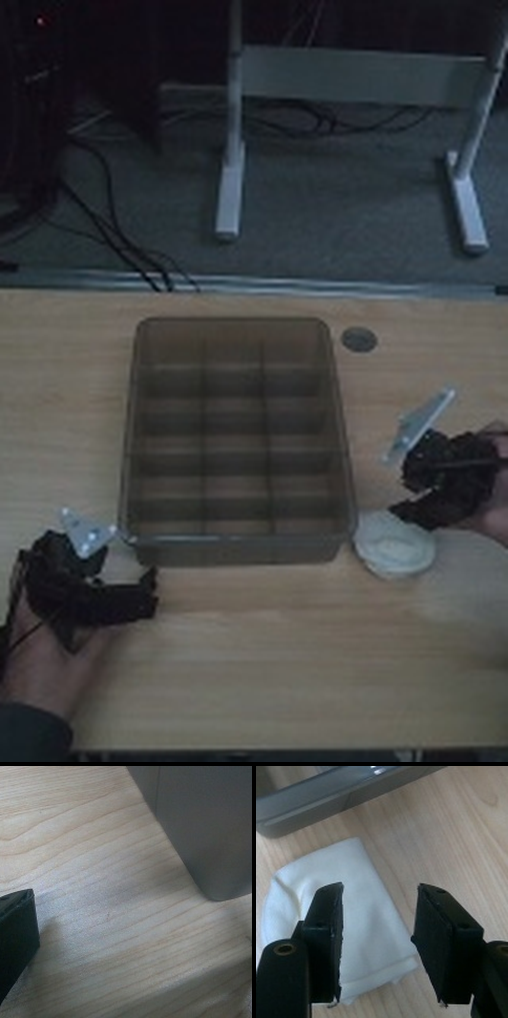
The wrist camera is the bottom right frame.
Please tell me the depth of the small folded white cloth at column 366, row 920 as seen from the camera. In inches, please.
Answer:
6.5 inches or so.
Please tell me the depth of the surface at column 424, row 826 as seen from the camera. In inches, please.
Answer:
7.9 inches or so.
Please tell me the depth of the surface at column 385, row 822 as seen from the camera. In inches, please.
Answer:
7.6 inches or so.
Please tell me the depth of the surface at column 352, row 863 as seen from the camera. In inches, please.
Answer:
6.7 inches or so.
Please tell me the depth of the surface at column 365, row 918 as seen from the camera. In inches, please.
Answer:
6.5 inches or so.
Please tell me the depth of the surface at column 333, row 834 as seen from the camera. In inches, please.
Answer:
7.2 inches or so.
